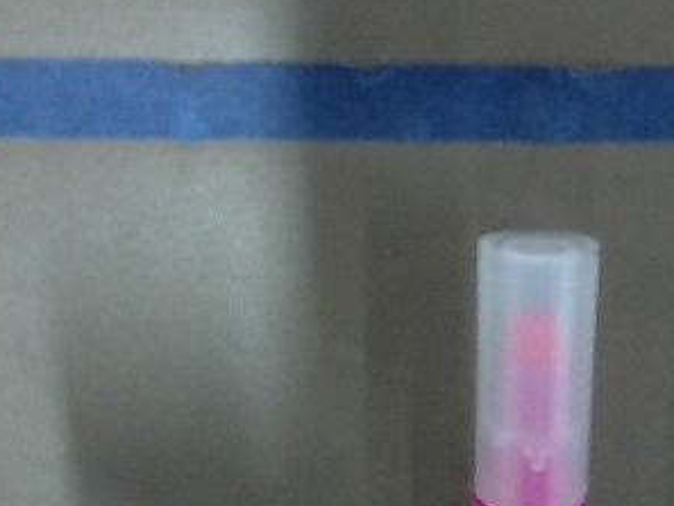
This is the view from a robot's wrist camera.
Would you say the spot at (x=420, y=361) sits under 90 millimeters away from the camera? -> no
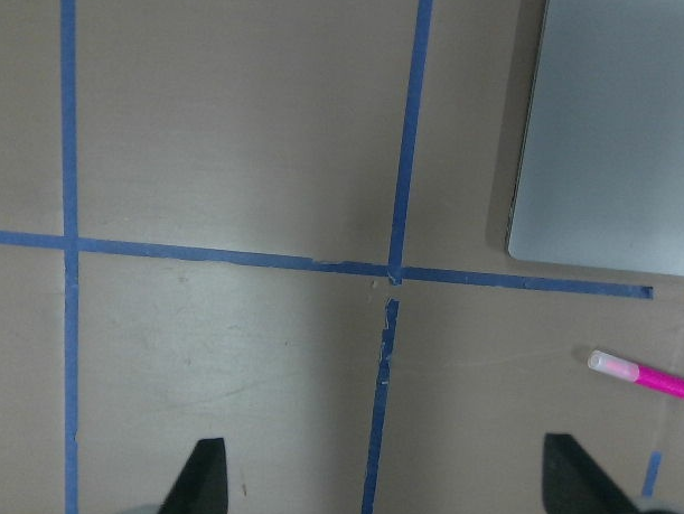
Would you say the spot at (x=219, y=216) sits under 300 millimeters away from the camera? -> no
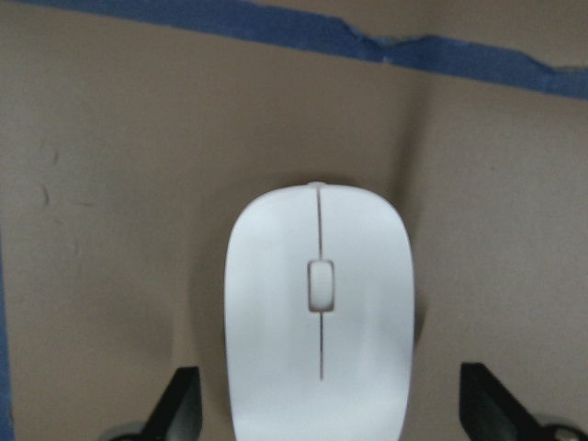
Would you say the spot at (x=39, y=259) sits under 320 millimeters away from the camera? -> yes
